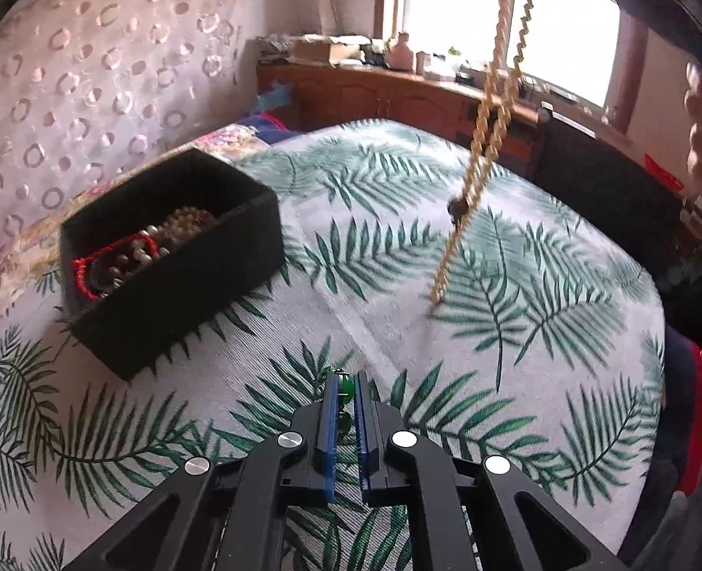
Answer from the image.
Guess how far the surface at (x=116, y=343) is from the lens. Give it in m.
About 0.115 meters from the camera.

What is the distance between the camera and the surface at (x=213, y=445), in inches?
Roughly 4.6 inches.

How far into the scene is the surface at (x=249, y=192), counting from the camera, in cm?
I'd say 16.8 centimeters.

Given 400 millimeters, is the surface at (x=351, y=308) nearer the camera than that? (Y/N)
Y

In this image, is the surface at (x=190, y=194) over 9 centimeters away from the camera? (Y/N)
Y

